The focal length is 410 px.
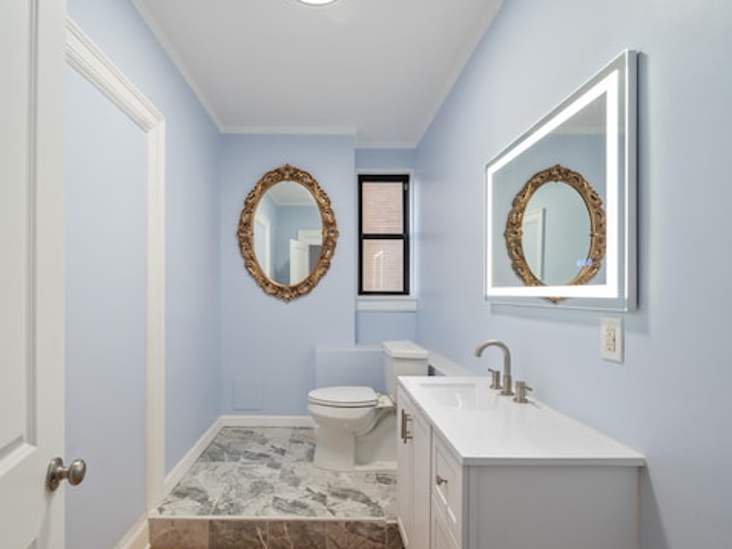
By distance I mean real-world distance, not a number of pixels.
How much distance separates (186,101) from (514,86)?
1.80 metres

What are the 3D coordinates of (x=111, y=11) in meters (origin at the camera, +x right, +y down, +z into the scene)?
(-1.00, -1.03, 1.54)

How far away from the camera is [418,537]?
147cm

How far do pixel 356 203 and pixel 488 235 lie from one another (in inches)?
66.7

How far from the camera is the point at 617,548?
100 centimetres

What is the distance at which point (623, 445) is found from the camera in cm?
109

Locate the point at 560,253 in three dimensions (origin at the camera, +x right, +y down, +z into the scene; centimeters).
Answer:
(62, -7, 141)

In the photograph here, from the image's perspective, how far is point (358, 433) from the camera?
2.39 meters

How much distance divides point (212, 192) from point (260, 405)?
5.43ft

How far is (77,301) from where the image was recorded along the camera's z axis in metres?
1.29

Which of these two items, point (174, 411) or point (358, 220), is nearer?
point (174, 411)

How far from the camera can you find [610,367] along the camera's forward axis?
1.16 metres

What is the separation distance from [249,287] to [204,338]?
0.60 m

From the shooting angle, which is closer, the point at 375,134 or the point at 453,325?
the point at 453,325

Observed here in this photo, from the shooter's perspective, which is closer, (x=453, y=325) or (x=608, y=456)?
(x=608, y=456)

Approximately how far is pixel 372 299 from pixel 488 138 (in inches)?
70.5

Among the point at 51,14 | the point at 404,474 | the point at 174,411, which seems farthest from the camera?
the point at 174,411

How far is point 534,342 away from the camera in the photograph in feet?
5.09

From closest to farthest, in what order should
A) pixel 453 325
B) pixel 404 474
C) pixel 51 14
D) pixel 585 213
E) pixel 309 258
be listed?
pixel 51 14
pixel 585 213
pixel 404 474
pixel 453 325
pixel 309 258

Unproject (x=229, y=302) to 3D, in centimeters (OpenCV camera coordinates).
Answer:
(-108, 22, 313)

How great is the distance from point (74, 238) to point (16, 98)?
778 millimetres

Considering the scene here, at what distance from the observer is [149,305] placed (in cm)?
186

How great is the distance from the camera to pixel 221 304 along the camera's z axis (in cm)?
311
